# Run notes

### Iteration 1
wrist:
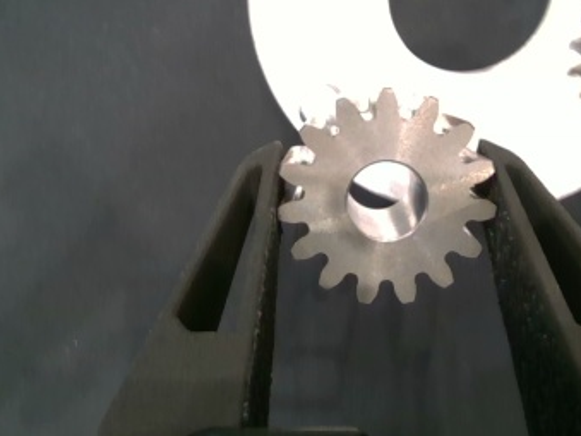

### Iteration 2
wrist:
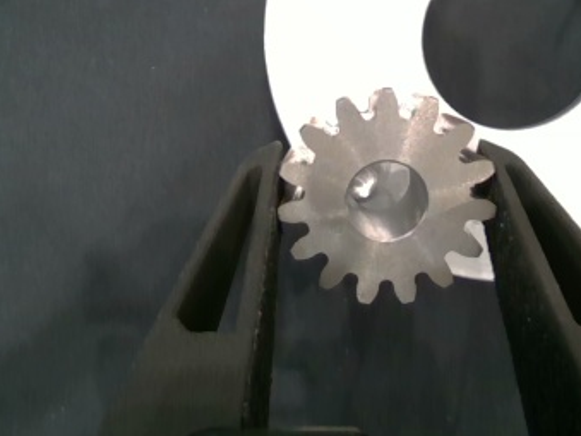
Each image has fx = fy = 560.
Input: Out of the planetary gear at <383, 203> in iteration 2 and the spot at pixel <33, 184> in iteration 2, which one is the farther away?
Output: The spot at pixel <33, 184> in iteration 2.
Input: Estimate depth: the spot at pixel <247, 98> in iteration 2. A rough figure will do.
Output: It's 7 inches away.
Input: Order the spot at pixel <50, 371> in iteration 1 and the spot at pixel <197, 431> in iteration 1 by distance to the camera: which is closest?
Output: The closer one is the spot at pixel <197, 431> in iteration 1.
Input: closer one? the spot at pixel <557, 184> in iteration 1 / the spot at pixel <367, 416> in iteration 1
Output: The spot at pixel <557, 184> in iteration 1, I think.
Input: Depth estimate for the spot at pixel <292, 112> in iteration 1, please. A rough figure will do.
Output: Somewhere near 7 inches.
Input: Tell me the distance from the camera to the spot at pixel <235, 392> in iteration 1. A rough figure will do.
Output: That's 3 inches.
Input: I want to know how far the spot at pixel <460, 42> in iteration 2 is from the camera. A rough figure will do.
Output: I'd say 6 inches.
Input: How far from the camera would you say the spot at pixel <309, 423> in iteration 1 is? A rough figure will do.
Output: Looks like 8 inches.
